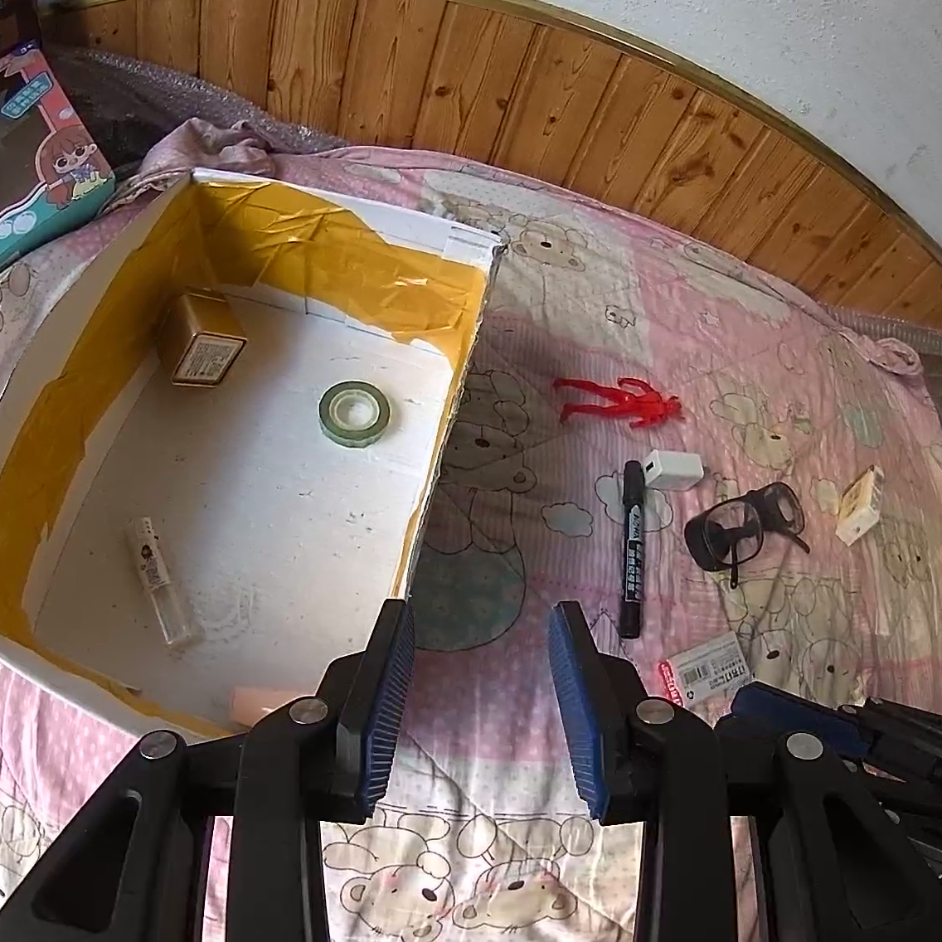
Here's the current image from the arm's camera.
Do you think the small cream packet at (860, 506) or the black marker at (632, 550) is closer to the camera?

black marker

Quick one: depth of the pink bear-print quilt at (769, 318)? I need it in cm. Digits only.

57.4

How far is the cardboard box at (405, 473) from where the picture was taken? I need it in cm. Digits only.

33.8

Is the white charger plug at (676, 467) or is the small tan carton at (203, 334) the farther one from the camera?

white charger plug

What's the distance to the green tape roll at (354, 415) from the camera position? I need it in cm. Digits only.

34.4

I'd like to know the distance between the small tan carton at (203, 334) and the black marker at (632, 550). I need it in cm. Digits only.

32.3

